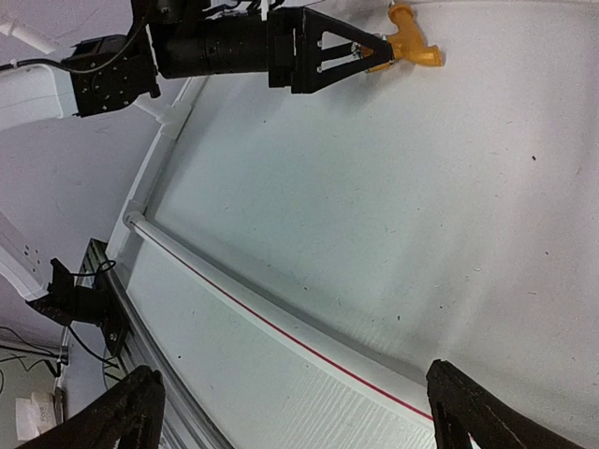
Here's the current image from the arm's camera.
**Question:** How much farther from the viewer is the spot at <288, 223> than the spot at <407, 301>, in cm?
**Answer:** 9.5 centimeters

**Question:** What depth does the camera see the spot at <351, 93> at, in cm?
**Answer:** 31.5 centimeters

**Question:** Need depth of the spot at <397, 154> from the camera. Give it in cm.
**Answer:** 26.0 centimeters

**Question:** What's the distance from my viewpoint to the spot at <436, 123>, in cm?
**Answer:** 24.4 centimeters

